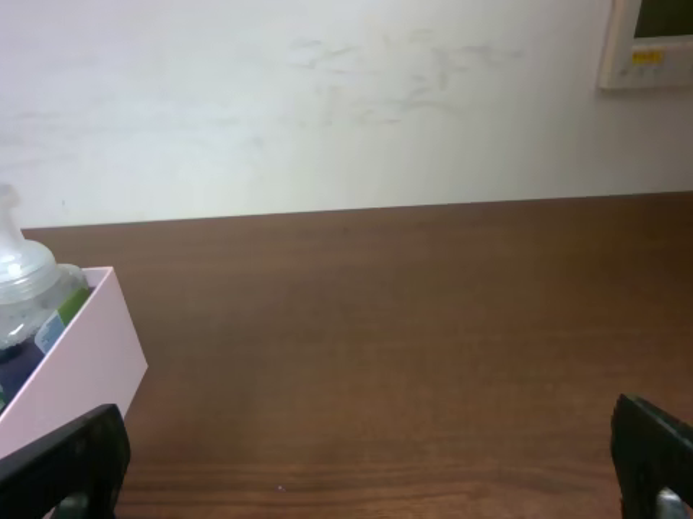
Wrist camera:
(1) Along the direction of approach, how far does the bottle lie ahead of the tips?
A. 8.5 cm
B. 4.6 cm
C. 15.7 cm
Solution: C
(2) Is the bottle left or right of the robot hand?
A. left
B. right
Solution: A
